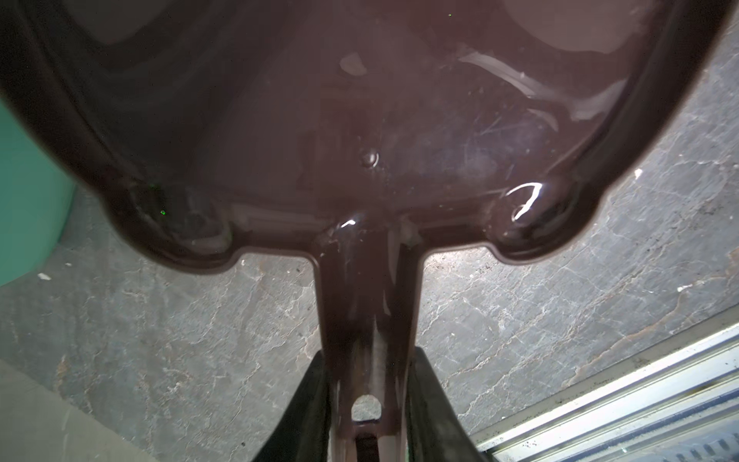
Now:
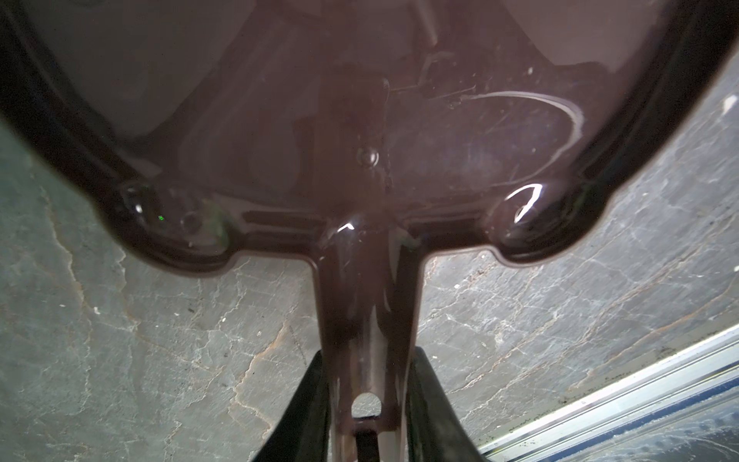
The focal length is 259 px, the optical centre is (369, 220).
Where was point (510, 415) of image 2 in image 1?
[513, 407]
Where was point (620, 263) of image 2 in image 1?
[587, 273]
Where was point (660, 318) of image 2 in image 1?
[627, 326]
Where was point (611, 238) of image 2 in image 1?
[577, 253]
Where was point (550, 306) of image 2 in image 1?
[539, 301]
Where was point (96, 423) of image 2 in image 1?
[205, 354]
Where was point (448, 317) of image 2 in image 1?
[464, 299]
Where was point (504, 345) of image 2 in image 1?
[505, 332]
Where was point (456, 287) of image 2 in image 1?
[471, 276]
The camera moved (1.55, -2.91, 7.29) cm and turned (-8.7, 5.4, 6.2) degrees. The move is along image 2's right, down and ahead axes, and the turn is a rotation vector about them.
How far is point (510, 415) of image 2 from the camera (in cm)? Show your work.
In image 1: (513, 407)
Lens distortion: small, but non-square pixels can throw off triangulation
Depth: about 19.0 cm
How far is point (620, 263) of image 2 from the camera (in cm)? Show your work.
In image 1: (587, 273)
Lens distortion: small
Corrected for the turn = (587, 273) rotated by (8.7, -5.4, -6.2) degrees = (548, 210)
Disparity in x = 548 - 620 = -72 px
Pixels from centre = 548 - 369 = 179 px
Depth = (focal length * move right - pixels from centre * move ahead) / disparity = (259 * 1.55 - 179 * 7.29) / (-72) = (401.45 - 1304.91) / (-72) = -903.46 / (-72) = 12.5 cm
